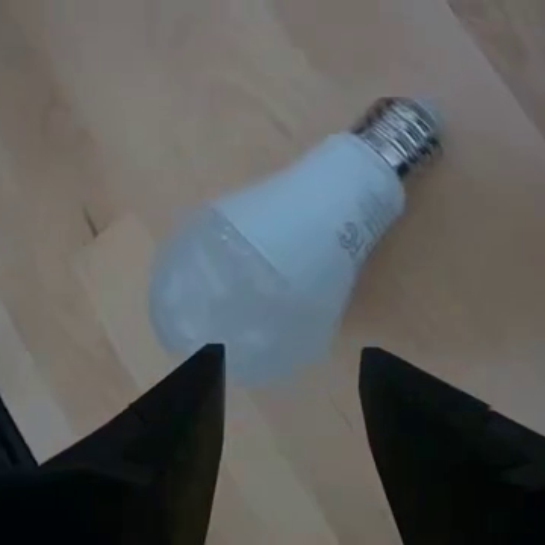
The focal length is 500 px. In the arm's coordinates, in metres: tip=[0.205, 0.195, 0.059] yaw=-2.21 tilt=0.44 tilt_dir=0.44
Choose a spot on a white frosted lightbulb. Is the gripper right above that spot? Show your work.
White frosted lightbulb: at (267, 273)
Spot straight below the gripper: (321, 334)
Error right in the image ≈ -0.013 m
Error up in the image ≈ 0.017 m
Image right, in the arm's axes = (cos(yaw), sin(yaw)) = (cos(-2.21), sin(-2.21)) = (-0.597, -0.803)
Image up, in the arm's axes = (-sin(yaw), cos(yaw)) = (0.803, -0.597)
Move = error right · image right + error up · image up = -0.013 · (-0.597, -0.803) + 0.017 · (0.803, -0.597) = (0.021, 0.000) m
New position = tip + move = (0.205, 0.195) + (0.021, 0.000) = (0.226, 0.195) m
Distance to move = √(0.021² + 0.000²) = 0.021 m
Lined up (within 0.02 m)? 0.021 ≥ 0.02, so no
